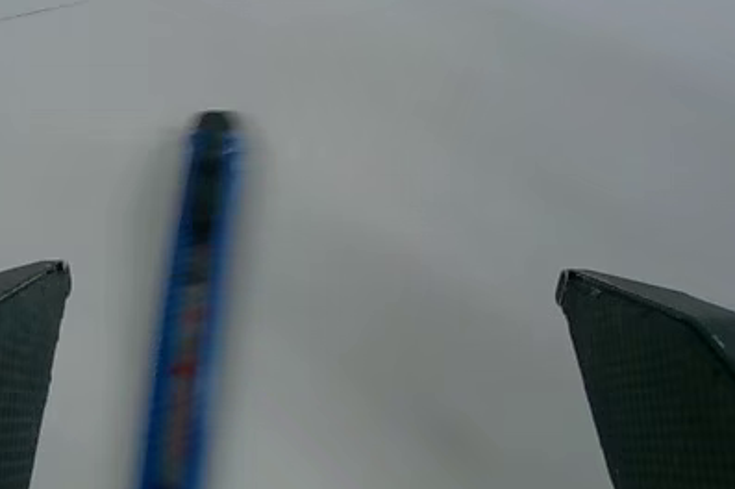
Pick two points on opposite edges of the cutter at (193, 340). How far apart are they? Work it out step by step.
Real size ≈ 1.6 cm
Edge pixels: (159, 336), (219, 344)
Size in pixels = √((219 - 159)² + (344 - 336)²) = 61 px
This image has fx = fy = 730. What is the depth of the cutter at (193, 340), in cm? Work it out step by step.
Distance = focal length · real size / size in pixels = 730 · 1.6 / 61 = 19.1 cm
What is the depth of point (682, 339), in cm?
7.4
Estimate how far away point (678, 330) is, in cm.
7.5
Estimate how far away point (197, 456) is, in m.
0.170
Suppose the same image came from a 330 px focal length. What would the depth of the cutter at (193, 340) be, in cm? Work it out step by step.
Distance = focal length · real size / size in pixels = 330 · 1.6 / 61 = 8.7 cm
